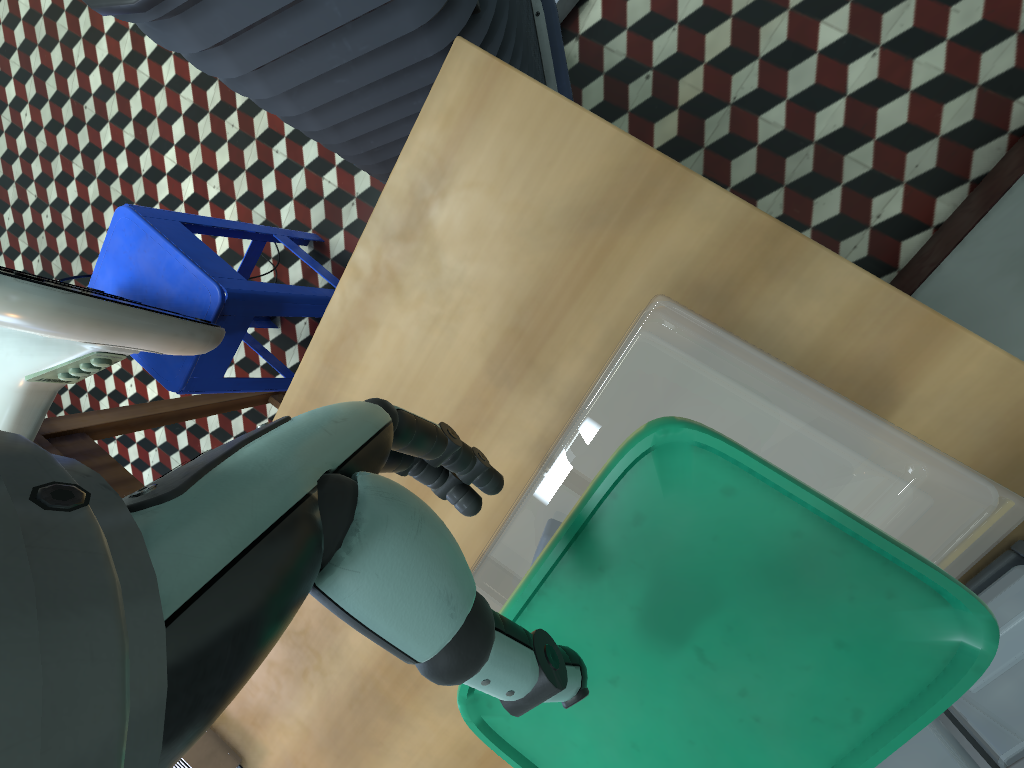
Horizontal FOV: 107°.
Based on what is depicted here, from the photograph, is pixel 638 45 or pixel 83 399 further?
pixel 83 399

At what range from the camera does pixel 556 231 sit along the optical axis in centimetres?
26.2

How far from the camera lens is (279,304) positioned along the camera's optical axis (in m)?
0.776

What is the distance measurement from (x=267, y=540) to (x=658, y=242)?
0.260m

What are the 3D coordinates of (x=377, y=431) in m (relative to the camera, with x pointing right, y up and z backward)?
(-0.035, -0.012, -0.097)

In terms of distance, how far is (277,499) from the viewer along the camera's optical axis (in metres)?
0.060

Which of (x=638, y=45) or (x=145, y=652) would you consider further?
(x=638, y=45)

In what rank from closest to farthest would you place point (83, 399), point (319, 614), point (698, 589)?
point (698, 589) → point (319, 614) → point (83, 399)

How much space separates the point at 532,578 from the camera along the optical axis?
0.476 ft

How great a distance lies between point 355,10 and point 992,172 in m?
1.186

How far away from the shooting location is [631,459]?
130mm

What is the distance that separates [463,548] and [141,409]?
2.874ft

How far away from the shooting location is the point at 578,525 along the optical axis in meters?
0.138

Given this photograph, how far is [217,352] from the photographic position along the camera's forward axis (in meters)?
0.738

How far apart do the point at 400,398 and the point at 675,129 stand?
97.2cm

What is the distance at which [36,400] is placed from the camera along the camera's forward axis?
1.796ft

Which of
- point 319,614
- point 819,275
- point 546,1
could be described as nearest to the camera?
point 819,275

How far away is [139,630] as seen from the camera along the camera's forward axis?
0.037 meters

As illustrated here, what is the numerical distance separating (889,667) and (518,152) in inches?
12.23

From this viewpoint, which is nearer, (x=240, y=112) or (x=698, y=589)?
(x=698, y=589)

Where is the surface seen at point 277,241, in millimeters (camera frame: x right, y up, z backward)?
(-665, 404, -1069)

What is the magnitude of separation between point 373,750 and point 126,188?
73.85 inches

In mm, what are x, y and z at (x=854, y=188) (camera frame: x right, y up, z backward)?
(749, 427, -824)
